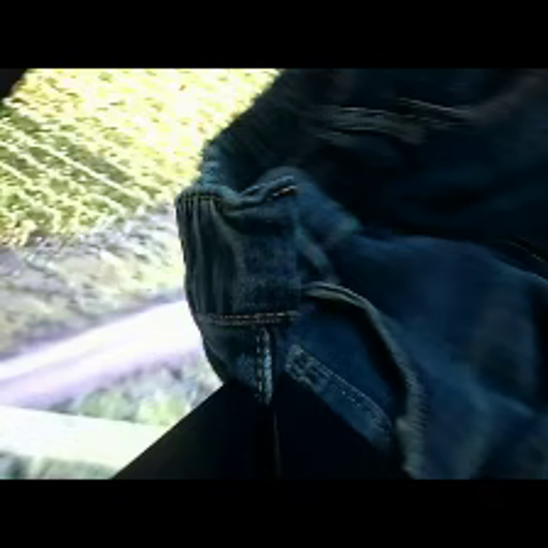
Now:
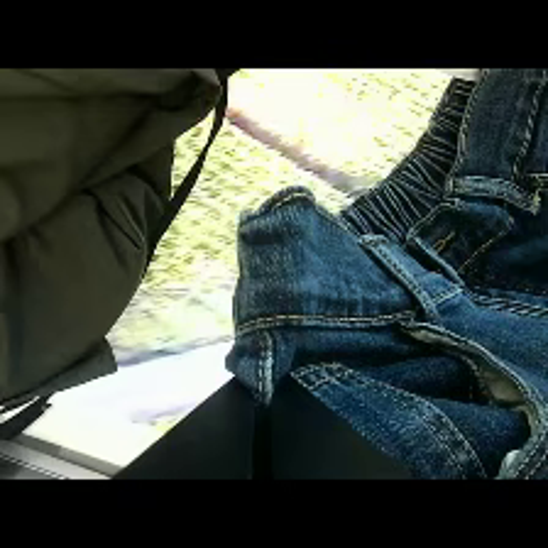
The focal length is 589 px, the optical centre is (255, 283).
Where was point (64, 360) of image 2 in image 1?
out of view
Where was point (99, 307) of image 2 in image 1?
out of view
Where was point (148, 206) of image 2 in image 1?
out of view
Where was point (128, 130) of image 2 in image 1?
out of view
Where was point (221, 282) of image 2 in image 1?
[3, 394]
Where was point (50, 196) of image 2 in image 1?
out of view
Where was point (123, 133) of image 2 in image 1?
out of view
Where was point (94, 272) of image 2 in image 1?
out of view
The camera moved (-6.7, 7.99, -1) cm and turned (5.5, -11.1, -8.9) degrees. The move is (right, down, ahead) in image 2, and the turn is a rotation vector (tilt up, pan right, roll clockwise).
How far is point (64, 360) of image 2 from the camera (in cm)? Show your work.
In image 1: out of view, so can't triangulate
Estimated depth ≈ 32.9 cm
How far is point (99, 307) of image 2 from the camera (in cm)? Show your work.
In image 1: out of view, so can't triangulate
Estimated depth ≈ 32.8 cm
